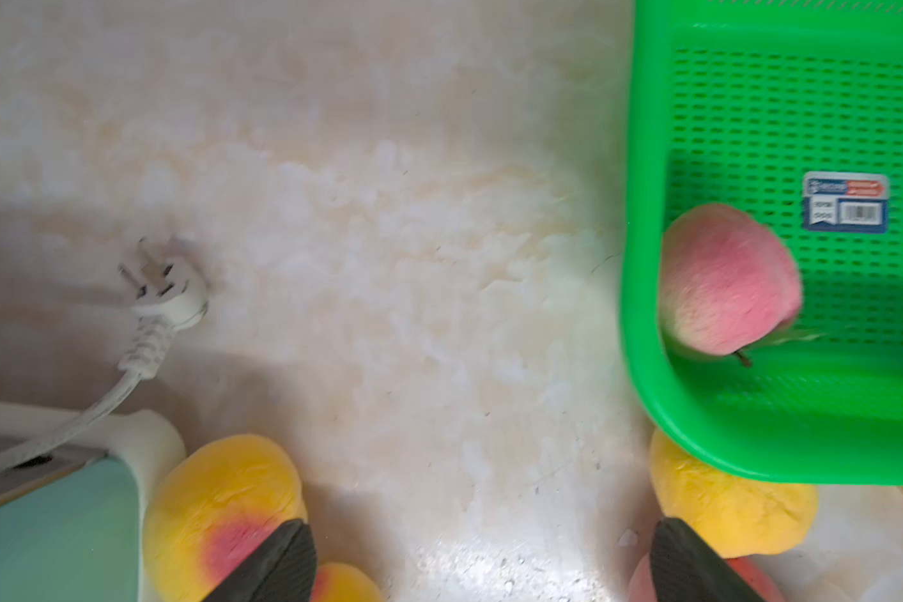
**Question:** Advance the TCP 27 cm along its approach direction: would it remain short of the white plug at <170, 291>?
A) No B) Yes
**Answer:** A) No

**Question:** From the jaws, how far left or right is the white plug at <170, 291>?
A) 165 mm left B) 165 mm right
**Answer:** A) 165 mm left

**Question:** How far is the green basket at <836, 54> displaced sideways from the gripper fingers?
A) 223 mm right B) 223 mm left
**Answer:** A) 223 mm right

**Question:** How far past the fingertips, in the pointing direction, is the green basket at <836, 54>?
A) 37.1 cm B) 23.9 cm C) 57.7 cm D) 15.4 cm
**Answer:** B) 23.9 cm

